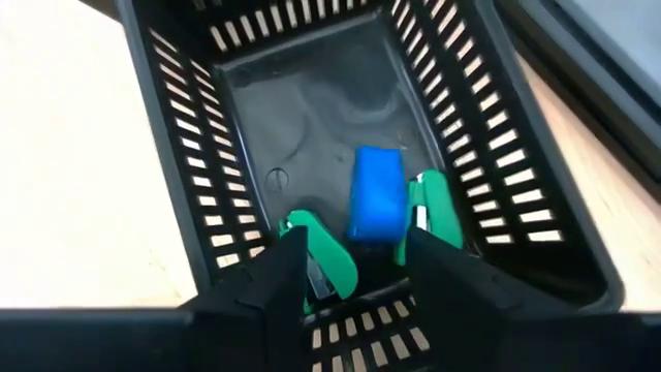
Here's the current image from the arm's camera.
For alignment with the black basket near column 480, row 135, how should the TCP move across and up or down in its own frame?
45 millimeters to the right, 30 millimeters up.

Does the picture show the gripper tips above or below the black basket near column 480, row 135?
Below.

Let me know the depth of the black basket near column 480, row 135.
122 millimeters.

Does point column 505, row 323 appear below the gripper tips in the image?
Yes.

